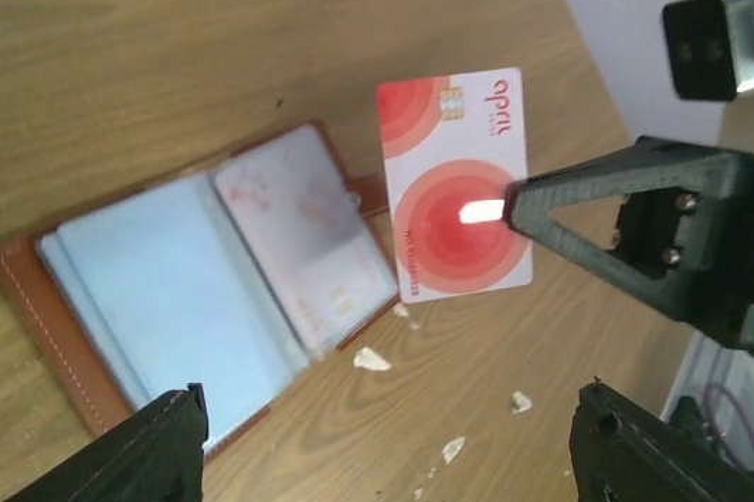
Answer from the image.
Not the length, the width: how wide is the white credit card at (452, 131)?
1. 34 millimeters
2. 53 millimeters
-> 2. 53 millimeters
What is the true 3D distance from the white credit card at (452, 131) to the brown card holder at (21, 274)?
1. 333 millimeters
2. 34 millimeters
3. 73 millimeters
4. 156 millimeters
-> 4. 156 millimeters
distance from camera to the brown card holder at (21, 274)?
1. 185 millimeters
2. 578 millimeters
3. 1022 millimeters
4. 326 millimeters
-> 1. 185 millimeters
